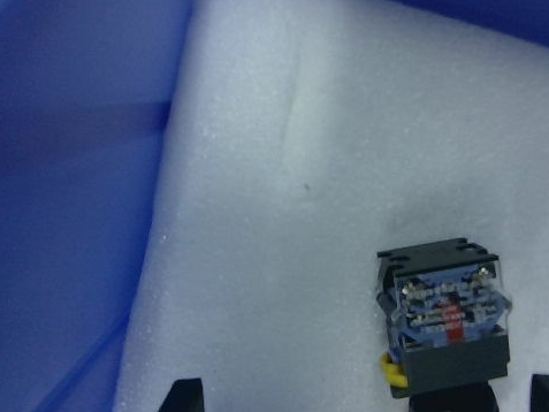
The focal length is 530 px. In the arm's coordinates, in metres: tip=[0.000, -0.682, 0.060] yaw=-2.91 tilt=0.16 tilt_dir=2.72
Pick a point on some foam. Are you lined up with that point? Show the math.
Foam: at (349, 124)
Where the gripper would land: (335, 315)
Gap right in the picture ≈ 0.007 m
Gap up in the picture ≈ 0.076 m
Picture right, in the arm's axes = (cos(yaw), sin(yaw)) = (cos(-2.91), sin(-2.91)) = (-0.973, -0.230)
Picture up, in the arm's axes = (-sin(yaw), cos(yaw)) = (0.230, -0.973)
Move = gap right × picture right + gap up × picture up = 0.007 × (-0.973, -0.230) + 0.076 × (0.230, -0.973) = (0.011, -0.076) m
New position = tip + move = (0.000, -0.682) + (0.011, -0.076) = (0.011, -0.758) m
Length of the move = √(0.011² + (-0.076)²) = 0.077 m
Lined up (within 0.02 m)? 0.077 ≥ 0.02, so no
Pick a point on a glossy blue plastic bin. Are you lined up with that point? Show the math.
Glossy blue plastic bin: at (70, 9)
Where the gripper would land: (335, 315)
Gap right in the picture ≈ -0.066 m
Gap up in the picture ≈ 0.107 m
Picture right, in the arm's axes = (cos(yaw), sin(yaw)) = (cos(-2.91), sin(-2.91)) = (-0.973, -0.230)
Picture up, in the arm's axes = (-sin(yaw), cos(yaw)) = (0.230, -0.973)
Move = gap right × picture right + gap up × picture up = -0.066 × (-0.973, -0.230) + 0.107 × (0.230, -0.973) = (0.089, -0.089) m
New position = tip + move = (0.000, -0.682) + (0.089, -0.089) = (0.089, -0.771) m
Length of the move = √(0.089² + (-0.089)²) = 0.126 m
Lined up (within 0.02 m)? 0.126 ≥ 0.02, so no
